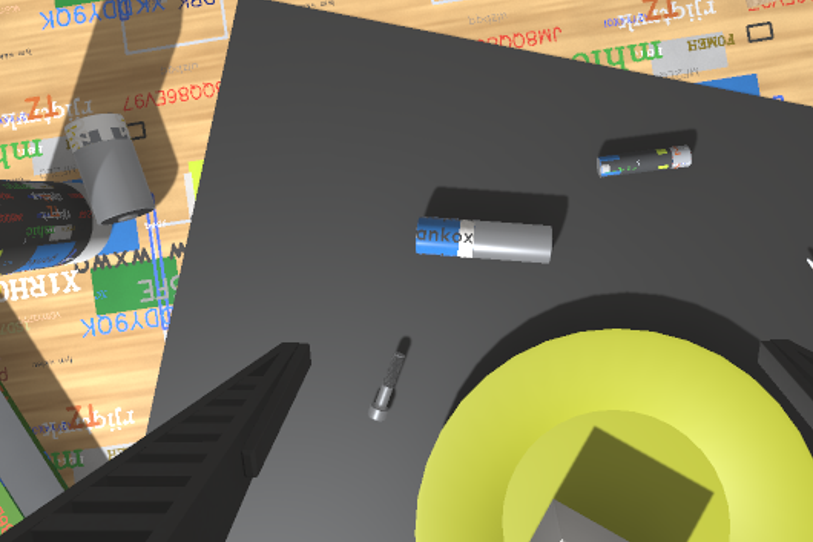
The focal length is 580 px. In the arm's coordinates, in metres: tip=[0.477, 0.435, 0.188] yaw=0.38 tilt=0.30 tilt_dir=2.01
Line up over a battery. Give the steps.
Battery: pixel (483, 240)
Where the gripper would land: (505, 257)
Error right in the image ≈ -0.010 m
Error up in the image ≈ 0.008 m
Image right, in the arm's axes = (cos(yaw), sin(yaw)) = (cos(0.38), sin(0.38)) = (0.929, 0.371)
Image up, in the arm's axes = (-sin(yaw), cos(yaw)) = (-0.371, 0.929)
Move = error right · image right + error up · image up = -0.010 · (0.929, 0.371) + 0.008 · (-0.371, 0.929) = (-0.012, 0.004) m
Target = tip + move = (0.477, 0.435) + (-0.012, 0.004) = (0.465, 0.439) m
Distance to move = √((-0.012)² + 0.004²) = 0.013 m
Already lined up (within 0.02 m)? 0.013 < 0.02, so yes
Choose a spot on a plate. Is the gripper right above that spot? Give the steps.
Plate: pixel (623, 453)
Where the gripper would land: (505, 257)
Error right in the image ≈ 0.058 m
Error up in the image ≈ -0.097 m
Image right, in the arm's axes = (cos(yaw), sin(yaw)) = (cos(0.38), sin(0.38)) = (0.929, 0.371)
Image up, in the arm's axes = (-sin(yaw), cos(yaw)) = (-0.371, 0.929)
Move = error right · image right + error up · image up = 0.058 · (0.929, 0.371) + (-0.097) · (-0.371, 0.929) = (0.090, -0.069) m
Target = tip + move = (0.477, 0.435) + (0.090, -0.069) = (0.567, 0.366) m
Distance to move = √(0.090² + (-0.069)²) = 0.113 m
Lined up (within 0.02 m)? 0.113 ≥ 0.02, so no
